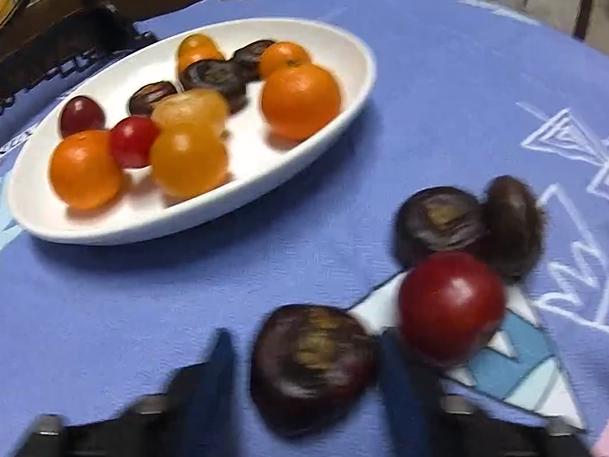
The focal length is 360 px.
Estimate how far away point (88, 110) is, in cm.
19.5
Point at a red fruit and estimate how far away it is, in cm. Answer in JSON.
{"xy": [450, 298], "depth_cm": 9.8}
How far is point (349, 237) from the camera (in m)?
0.16
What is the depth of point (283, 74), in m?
0.17
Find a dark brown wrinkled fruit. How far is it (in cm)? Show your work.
Location: (312, 360)
Endpoints: (250, 367), (373, 376)
Apparent size = sqrt((373 - 250)^2 + (376 - 367)^2) = 123 px
True size: about 3.9 cm
Depth = focal length * true size / apparent size = 360 * 3.9 / 123 = 11.4 cm
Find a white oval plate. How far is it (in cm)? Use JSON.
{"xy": [136, 222], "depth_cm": 12.8}
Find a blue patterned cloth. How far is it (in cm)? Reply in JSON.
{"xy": [1, 322], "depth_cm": 14.9}
